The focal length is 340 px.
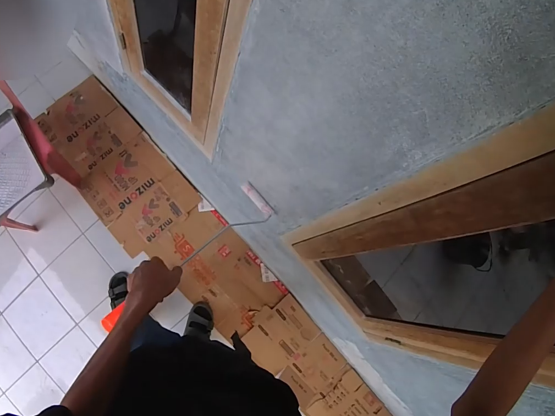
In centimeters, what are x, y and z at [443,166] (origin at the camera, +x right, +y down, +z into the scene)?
(21.4, -5.6, 39.4)

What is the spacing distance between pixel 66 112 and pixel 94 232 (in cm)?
65.3

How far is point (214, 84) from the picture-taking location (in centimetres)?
71.4

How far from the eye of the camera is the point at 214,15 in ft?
1.695

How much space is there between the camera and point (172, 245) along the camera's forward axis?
145.6cm

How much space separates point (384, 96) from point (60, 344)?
158.6 cm

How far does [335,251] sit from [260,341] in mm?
826

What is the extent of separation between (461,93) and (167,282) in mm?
497

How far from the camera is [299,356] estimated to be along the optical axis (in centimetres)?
151.0

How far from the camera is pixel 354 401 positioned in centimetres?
152.8

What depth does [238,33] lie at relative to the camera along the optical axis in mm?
520

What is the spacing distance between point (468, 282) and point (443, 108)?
186.9 cm

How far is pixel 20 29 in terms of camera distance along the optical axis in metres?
1.299

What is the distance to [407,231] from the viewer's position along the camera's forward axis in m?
0.545

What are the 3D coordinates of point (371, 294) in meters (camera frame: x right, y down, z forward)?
(0.509, 0.442, 1.705)

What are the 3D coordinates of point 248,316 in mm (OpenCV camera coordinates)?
(-125, 491, 1483)

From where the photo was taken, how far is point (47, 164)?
0.994 meters
